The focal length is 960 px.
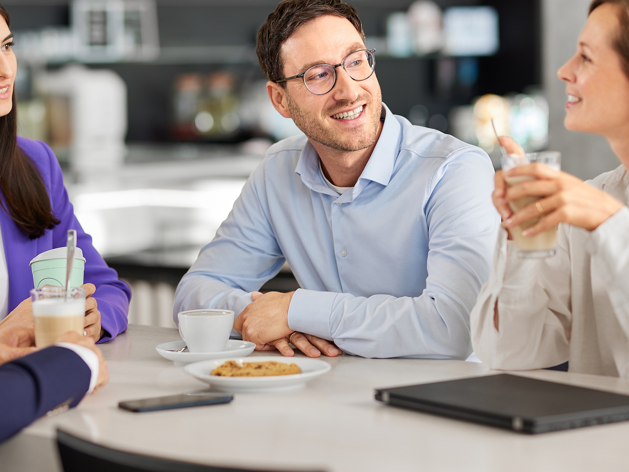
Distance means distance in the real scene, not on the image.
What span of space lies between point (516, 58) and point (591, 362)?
588cm

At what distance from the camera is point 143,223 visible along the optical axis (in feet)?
15.5

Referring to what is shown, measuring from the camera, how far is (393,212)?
77.2 inches

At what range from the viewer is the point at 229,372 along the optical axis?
142cm

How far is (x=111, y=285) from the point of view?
2.06 meters

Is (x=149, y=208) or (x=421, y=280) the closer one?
(x=421, y=280)

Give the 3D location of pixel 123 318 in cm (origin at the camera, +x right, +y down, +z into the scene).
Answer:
(-39, 17, 193)

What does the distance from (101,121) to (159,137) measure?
4.49 ft

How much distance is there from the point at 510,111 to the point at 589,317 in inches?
189

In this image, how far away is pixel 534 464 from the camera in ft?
3.52

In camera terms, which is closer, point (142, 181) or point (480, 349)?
point (480, 349)

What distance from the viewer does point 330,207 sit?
6.68 ft

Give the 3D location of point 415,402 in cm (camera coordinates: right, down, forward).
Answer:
(13, 22, 129)

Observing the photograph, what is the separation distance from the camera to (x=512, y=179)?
139 centimetres

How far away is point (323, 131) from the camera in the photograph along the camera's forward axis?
6.54ft

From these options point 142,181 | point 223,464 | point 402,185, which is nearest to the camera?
point 223,464

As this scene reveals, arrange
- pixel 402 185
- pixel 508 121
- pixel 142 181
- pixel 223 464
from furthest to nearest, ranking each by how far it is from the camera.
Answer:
pixel 508 121
pixel 142 181
pixel 402 185
pixel 223 464

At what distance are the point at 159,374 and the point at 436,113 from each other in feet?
20.0

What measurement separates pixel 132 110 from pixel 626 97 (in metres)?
4.92

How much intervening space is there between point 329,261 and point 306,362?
0.55 m

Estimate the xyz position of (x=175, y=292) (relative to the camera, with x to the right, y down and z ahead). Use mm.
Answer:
(-404, 164, 2779)

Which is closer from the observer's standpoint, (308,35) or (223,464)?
(223,464)

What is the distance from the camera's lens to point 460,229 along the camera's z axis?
1832 mm
